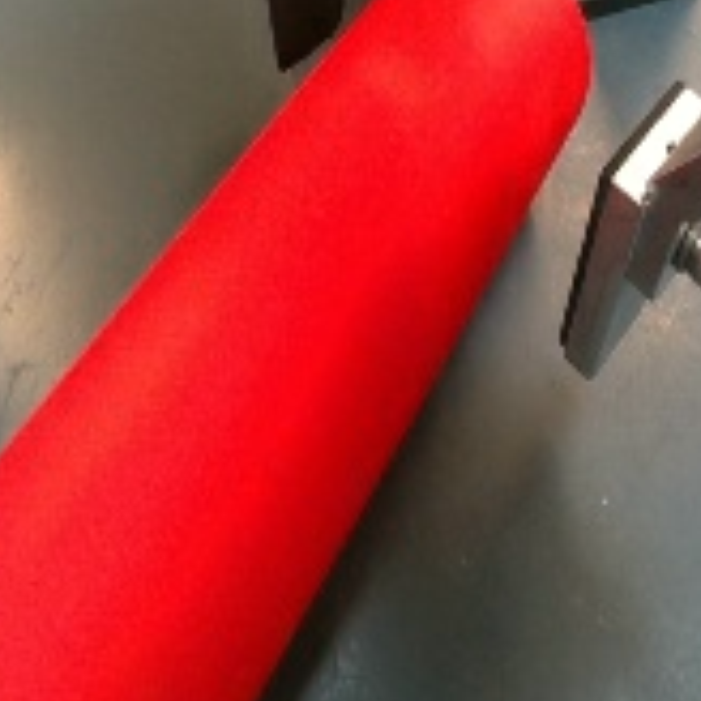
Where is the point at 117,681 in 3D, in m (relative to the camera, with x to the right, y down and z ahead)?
(-0.029, 0.032, 0.089)

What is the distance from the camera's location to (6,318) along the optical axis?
0.531ft

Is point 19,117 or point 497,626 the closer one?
point 497,626

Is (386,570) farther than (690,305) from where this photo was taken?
No

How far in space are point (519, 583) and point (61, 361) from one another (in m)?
0.108

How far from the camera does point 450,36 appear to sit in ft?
0.402

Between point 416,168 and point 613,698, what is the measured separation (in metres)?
0.084

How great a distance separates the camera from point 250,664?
0.102 m

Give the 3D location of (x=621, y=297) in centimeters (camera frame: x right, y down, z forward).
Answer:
(5.0, -0.7, 11.9)

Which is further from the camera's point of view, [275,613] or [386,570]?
[386,570]

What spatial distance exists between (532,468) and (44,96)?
15.1 cm

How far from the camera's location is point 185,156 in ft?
0.588

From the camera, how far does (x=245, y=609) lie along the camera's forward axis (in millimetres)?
98

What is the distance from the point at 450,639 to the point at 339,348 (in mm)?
55

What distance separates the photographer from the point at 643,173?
0.104m

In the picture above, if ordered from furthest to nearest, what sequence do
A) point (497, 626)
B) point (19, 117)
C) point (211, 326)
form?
point (19, 117) > point (497, 626) > point (211, 326)

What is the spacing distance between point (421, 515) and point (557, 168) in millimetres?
82

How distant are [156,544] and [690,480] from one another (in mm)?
112

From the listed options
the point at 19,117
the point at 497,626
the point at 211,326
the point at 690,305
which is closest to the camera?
the point at 211,326

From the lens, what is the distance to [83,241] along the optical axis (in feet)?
0.556

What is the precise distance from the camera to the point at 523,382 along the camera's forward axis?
0.499 feet

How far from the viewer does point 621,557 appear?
5.37 inches

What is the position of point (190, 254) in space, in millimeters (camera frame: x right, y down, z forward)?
(-25, -12, 108)
